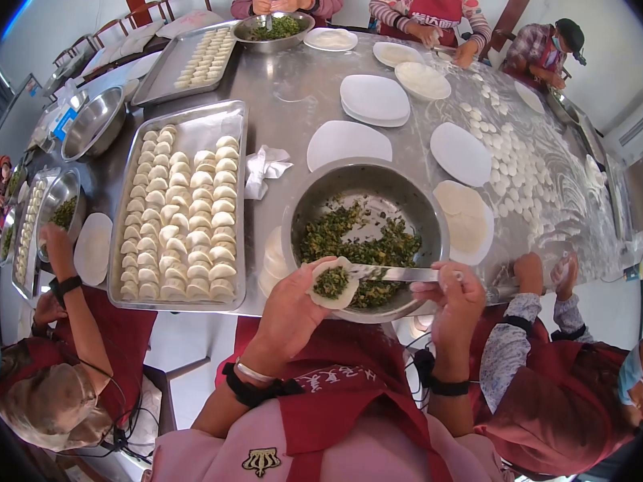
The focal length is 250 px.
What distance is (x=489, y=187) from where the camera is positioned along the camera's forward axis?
542 millimetres

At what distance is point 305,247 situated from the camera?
427 mm

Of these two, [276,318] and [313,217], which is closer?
[276,318]

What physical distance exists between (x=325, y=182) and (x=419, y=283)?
0.825 ft

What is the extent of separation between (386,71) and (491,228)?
58.6cm

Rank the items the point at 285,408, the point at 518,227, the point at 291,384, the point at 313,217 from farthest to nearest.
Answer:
the point at 518,227 → the point at 313,217 → the point at 291,384 → the point at 285,408

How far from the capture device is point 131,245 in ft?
1.44

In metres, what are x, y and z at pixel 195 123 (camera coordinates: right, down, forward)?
(-0.344, -0.314, 0.548)

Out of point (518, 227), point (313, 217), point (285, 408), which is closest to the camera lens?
point (285, 408)

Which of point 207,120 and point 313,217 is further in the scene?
point 207,120

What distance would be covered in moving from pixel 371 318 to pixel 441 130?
1.720ft

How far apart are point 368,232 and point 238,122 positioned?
1.350 feet

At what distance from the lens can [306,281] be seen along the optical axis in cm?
29.4

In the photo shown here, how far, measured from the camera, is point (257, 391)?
0.883 ft

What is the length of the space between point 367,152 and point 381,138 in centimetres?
5.6

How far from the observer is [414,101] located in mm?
605

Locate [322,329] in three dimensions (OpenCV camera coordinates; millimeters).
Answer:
(2, 183, 487)

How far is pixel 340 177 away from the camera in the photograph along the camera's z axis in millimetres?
456

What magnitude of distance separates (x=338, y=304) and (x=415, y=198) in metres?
0.26

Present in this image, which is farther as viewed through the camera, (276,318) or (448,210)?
(448,210)

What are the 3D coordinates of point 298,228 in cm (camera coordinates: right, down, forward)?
(-4.1, -2.2, 43.5)

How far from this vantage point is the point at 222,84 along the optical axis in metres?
0.62

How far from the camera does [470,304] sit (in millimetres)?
257
